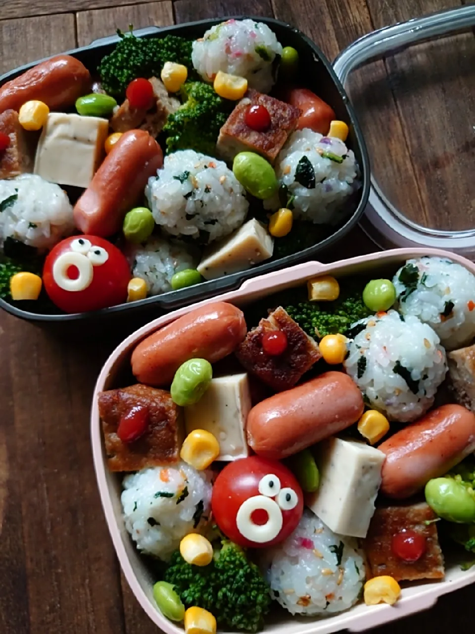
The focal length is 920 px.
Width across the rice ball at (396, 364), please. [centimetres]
3.3 centimetres

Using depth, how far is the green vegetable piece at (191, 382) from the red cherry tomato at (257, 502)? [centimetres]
3.9 centimetres

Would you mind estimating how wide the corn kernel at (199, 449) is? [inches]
0.4 inches

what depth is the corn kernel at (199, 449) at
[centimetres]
27.3 centimetres

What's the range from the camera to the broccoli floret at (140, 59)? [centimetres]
31.2 centimetres

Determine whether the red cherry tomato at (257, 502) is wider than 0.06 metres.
no

